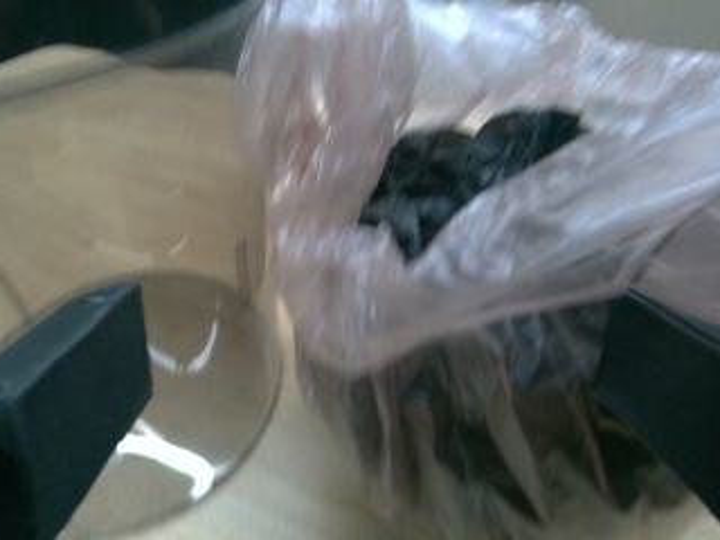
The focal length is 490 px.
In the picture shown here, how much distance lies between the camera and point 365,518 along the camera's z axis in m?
0.18

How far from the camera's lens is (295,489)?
19.0 centimetres

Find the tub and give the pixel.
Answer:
(181, 381)

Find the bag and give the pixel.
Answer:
[532,280]

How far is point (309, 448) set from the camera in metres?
0.20

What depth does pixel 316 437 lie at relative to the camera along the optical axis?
20.7cm

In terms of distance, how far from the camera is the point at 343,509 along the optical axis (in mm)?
186

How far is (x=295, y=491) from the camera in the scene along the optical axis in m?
0.19

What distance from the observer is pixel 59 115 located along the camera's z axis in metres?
0.45
